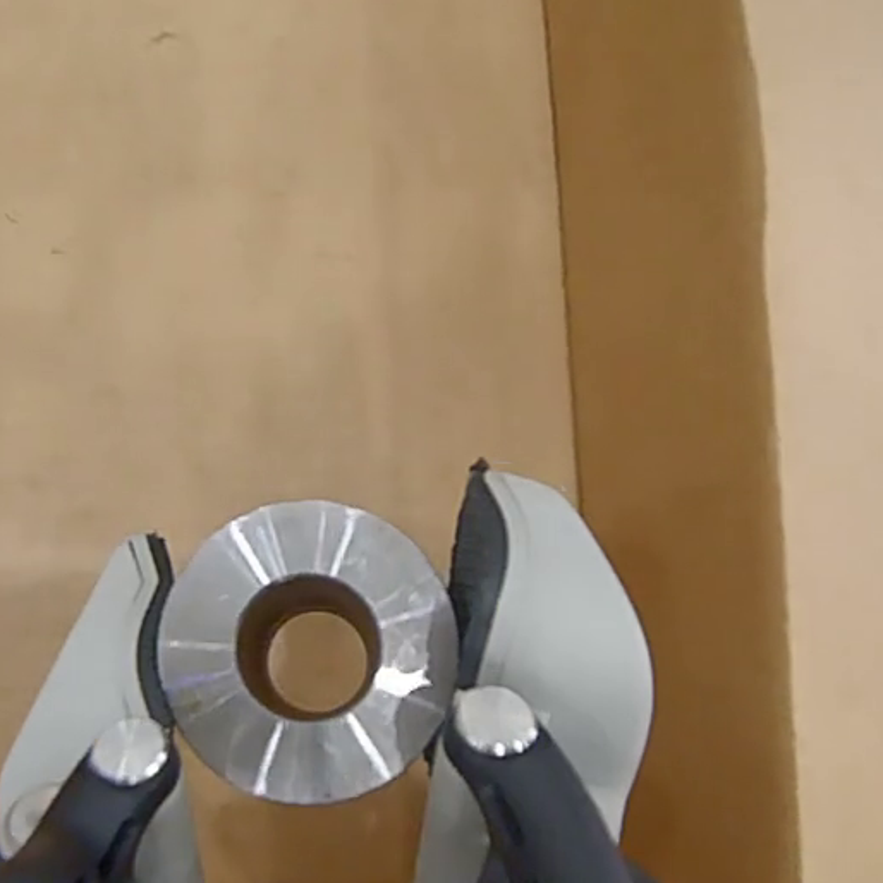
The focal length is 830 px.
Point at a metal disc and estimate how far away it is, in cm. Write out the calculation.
Pixel: (274, 564)
Opposite edges: (307, 500), (307, 803)
Span in pixels = 803 - 500 = 303 px
True span ≈ 4.0 cm
Distance from the camera = focal length × true span / span in pixels = 830 × 4.0 / 303 = 11.0 cm
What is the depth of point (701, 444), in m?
0.152
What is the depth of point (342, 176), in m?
0.195
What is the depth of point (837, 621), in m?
0.137
